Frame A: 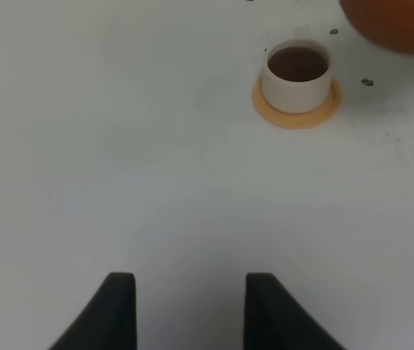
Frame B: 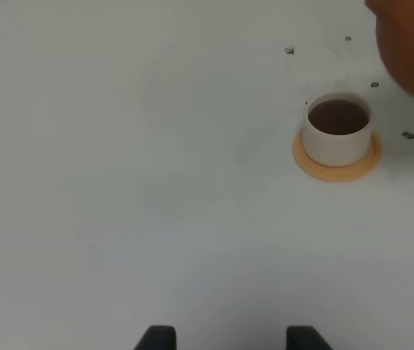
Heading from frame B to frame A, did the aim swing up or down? Down.
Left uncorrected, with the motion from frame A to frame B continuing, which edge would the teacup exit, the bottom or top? Bottom.
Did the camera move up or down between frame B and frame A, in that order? Down.
